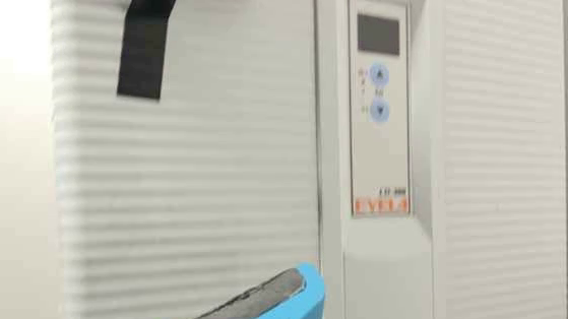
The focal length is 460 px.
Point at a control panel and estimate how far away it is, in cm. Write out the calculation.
Pixel: (380, 157)
Endpoints: (378, 0), (380, 214)
Size in pixels = sqrt((380 - 378)^2 + (214 - 0)^2) = 214 px
Physical size: about 11.1 cm
Distance from the camera = focal length * physical size / size in pixels = 460 * 11.1 / 214 = 23.9 cm
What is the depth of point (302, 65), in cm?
22.1
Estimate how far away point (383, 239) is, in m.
0.24
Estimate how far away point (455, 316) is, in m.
0.25
